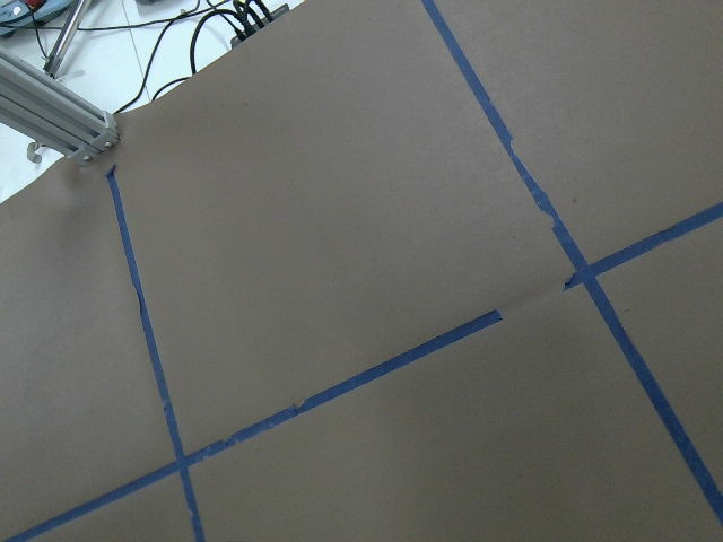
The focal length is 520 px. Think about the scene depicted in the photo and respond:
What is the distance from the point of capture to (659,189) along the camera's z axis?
400 mm

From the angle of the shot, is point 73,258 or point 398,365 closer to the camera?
point 398,365

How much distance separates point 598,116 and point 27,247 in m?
0.645

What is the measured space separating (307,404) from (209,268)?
0.178 meters

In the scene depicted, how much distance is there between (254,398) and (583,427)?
0.914ft

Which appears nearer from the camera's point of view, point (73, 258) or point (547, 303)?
point (547, 303)

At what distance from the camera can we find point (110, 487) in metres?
0.513

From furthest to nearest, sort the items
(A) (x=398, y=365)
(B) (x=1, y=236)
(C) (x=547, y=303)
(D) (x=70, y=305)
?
(B) (x=1, y=236) → (D) (x=70, y=305) → (A) (x=398, y=365) → (C) (x=547, y=303)

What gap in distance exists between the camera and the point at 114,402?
0.536 meters

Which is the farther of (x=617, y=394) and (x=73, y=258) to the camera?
(x=73, y=258)

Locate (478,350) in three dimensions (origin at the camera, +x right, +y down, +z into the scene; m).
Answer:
(0.093, 0.065, 0.420)

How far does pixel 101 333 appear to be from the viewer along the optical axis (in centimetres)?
56.3

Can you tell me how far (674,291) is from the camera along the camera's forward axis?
38.0 centimetres

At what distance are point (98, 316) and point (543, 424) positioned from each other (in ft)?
1.525

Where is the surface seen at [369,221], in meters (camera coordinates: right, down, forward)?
(0.006, -0.044, 0.481)

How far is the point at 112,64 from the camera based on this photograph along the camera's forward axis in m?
0.812

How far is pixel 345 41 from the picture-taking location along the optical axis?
539 millimetres

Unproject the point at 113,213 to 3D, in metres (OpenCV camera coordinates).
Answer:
(-0.286, -0.063, 0.598)

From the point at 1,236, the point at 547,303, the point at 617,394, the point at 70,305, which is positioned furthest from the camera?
the point at 1,236

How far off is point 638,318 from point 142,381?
0.456 meters

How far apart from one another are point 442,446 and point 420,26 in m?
0.391

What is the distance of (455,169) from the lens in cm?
46.3

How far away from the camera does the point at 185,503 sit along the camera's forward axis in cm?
47.9
